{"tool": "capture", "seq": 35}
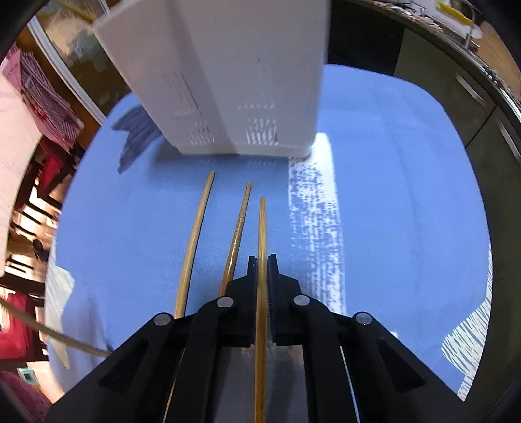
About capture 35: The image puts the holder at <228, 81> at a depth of 10.1 cm.
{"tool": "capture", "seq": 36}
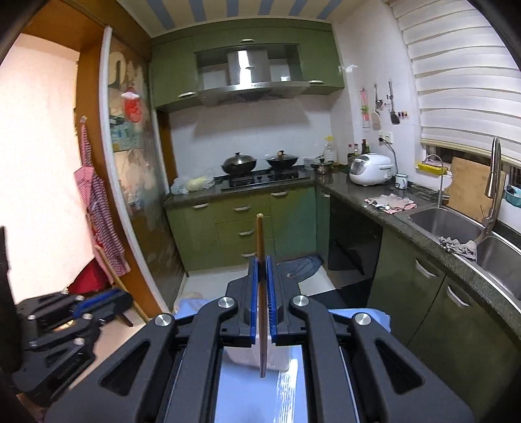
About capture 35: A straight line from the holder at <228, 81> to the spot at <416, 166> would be 18.5 cm long.
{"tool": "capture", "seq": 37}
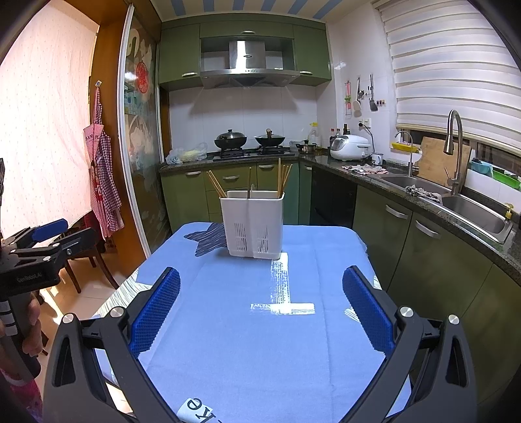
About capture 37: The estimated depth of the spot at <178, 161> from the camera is 180.2 cm.
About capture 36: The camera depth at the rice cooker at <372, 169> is 118.3 cm.
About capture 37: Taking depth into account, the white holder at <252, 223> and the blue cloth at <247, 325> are 22.6 cm apart.
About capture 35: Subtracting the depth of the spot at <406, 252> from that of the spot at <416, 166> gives 2.4 cm.
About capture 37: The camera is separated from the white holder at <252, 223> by 45.9 cm.
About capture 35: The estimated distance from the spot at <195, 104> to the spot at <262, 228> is 10.4 cm.
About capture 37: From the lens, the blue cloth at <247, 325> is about 31.0 cm away.
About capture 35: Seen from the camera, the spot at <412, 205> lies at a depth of 13.9 cm.
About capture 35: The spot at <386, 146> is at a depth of 16.2 cm.
